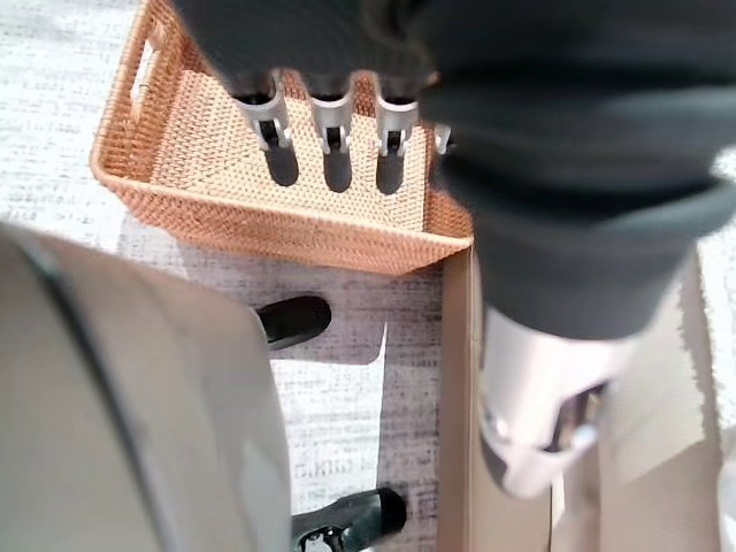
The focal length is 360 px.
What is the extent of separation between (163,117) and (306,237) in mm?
282

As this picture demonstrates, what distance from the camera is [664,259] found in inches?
2.44

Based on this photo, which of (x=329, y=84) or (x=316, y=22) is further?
(x=329, y=84)

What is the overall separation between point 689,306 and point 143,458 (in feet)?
1.363

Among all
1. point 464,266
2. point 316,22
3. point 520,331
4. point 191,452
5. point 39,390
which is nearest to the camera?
point 316,22

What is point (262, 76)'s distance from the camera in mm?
98

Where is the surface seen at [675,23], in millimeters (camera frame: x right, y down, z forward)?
(33, -30, 39)

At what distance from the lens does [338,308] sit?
0.636 meters

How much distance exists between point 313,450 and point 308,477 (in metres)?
0.042

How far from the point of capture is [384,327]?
647mm

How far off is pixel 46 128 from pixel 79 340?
2.360ft

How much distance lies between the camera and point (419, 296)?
672 millimetres

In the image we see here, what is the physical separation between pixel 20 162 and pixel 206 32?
0.777 metres

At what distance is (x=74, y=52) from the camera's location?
0.642m

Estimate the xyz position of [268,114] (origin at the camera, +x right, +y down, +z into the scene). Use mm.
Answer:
(-47, -78, 156)

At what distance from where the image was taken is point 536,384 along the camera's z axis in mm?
93

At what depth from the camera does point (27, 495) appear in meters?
0.108

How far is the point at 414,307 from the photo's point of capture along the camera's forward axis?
667 mm

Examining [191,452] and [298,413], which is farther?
[298,413]

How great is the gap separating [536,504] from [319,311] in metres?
0.404

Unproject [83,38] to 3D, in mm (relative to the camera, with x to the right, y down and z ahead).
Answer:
(-537, -470, 650)

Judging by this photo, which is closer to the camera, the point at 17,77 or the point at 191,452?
the point at 191,452

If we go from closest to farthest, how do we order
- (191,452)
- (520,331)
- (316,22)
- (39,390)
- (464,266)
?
(316,22), (520,331), (39,390), (191,452), (464,266)
